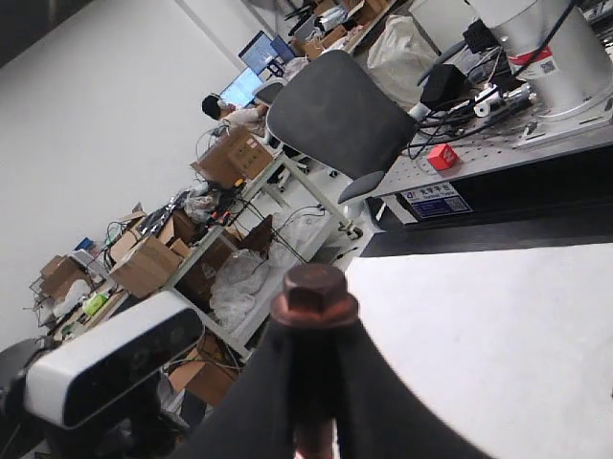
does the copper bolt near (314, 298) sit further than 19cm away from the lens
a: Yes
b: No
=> b
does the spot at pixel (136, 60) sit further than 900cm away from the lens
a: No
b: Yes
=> a
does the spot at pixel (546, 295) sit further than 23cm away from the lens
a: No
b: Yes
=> b
